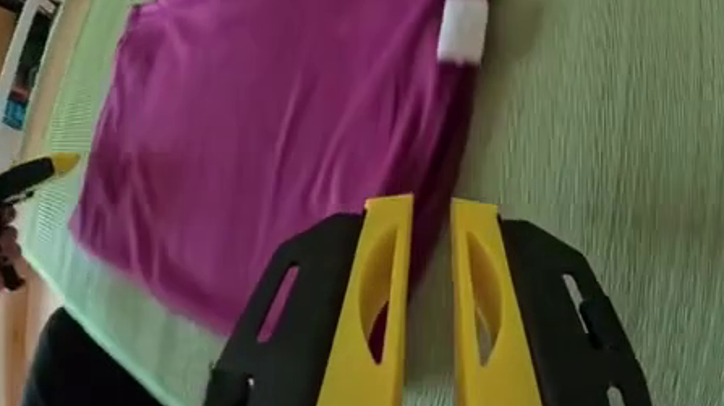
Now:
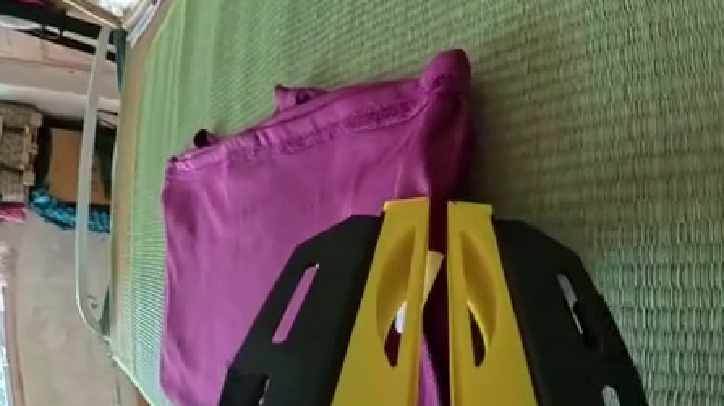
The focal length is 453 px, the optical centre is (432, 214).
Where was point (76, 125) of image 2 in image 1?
[12, 3]
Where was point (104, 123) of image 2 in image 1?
[43, 10]
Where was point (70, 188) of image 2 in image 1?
out of view
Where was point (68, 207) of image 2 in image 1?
out of view
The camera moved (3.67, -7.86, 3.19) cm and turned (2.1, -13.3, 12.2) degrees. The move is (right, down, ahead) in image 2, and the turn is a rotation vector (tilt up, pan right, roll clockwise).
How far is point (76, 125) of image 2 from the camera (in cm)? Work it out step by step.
In image 1: (12, 3)
Lens distortion: too large to triangulate
Depth by eye: about 179.8 cm
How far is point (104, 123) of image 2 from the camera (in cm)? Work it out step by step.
In image 1: (43, 10)
Lens distortion: too large to triangulate
Depth by eye: about 173.3 cm
